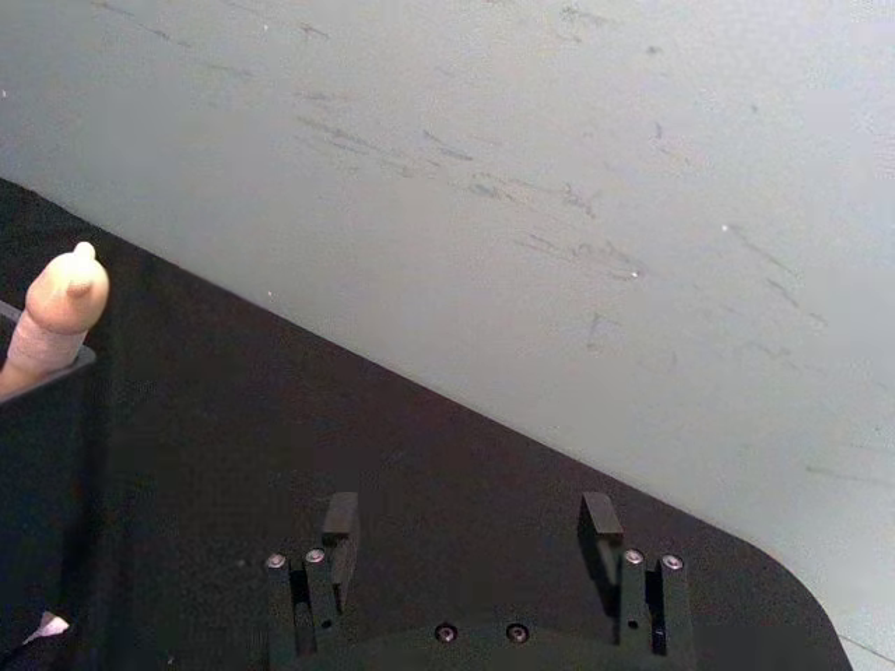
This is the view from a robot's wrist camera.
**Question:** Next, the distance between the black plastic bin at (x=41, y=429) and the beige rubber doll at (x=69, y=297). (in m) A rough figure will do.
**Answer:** About 0.04 m apart.

